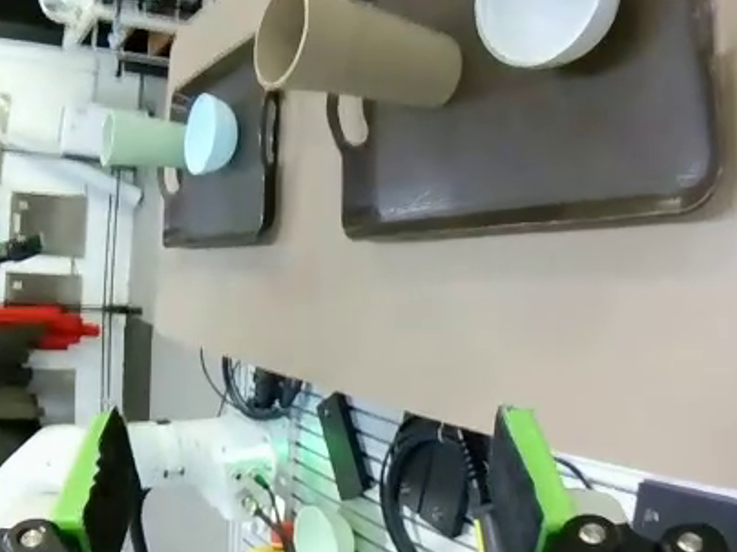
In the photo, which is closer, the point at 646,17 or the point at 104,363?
the point at 646,17

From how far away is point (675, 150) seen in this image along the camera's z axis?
39.0 centimetres

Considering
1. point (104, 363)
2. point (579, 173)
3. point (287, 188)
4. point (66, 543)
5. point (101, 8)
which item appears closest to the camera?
point (66, 543)

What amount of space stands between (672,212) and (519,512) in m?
0.307

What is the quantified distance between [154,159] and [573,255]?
711 mm

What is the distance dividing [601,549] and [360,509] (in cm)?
84.9

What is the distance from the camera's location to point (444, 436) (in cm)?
74.5

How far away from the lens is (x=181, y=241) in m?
1.055

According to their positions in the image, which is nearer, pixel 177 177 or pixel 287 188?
pixel 287 188

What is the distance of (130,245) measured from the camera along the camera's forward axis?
444.1 cm

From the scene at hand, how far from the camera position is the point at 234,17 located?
0.967 metres

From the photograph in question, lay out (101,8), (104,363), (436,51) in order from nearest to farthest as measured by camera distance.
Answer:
(436,51) → (101,8) → (104,363)

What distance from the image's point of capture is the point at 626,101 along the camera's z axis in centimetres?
41.8

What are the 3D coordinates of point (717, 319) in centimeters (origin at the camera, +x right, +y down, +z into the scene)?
(21.4, 2.9, 36.7)

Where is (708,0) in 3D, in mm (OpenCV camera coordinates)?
(223, -171, 362)

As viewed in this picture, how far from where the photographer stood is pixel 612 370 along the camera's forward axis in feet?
1.410

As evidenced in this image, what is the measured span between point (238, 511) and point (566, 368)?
0.777 metres

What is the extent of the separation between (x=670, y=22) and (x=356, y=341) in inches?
16.88

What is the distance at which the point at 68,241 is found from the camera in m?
4.187

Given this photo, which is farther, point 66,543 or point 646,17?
point 646,17

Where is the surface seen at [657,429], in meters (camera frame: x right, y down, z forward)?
(0.189, 0.100, 0.398)

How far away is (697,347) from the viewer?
0.378 metres

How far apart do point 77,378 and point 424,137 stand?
4345mm
